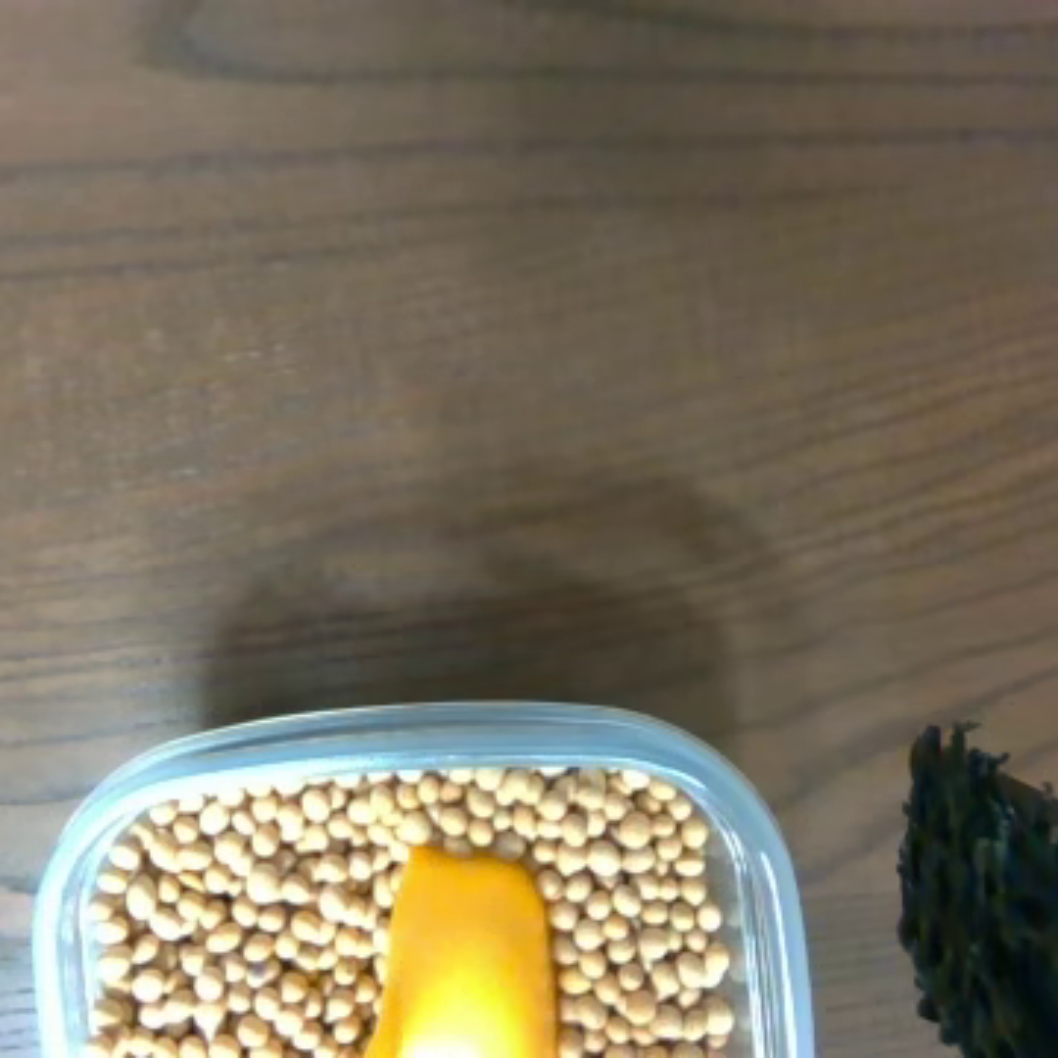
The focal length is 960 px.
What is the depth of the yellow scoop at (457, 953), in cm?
19.9
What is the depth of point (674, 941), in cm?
20.8
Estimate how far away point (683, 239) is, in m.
0.260
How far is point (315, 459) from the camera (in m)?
0.268
